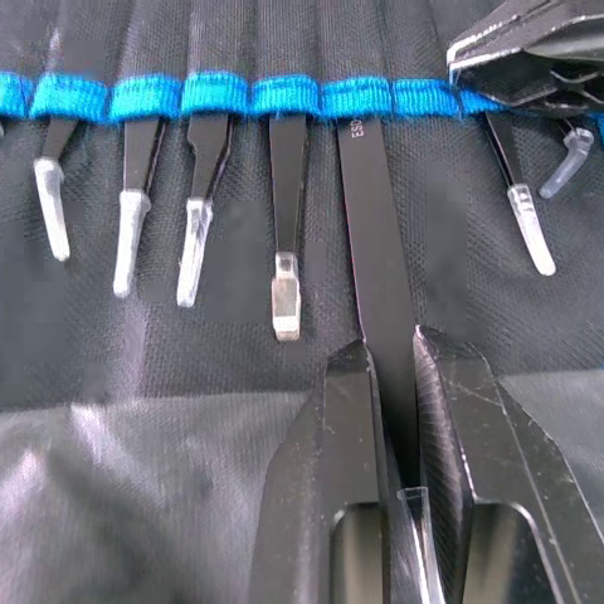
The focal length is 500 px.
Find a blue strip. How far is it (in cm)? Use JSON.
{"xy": [64, 95], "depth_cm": 12.3}
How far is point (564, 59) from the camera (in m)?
0.110
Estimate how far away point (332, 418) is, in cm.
6.9
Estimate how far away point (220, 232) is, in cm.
11.7
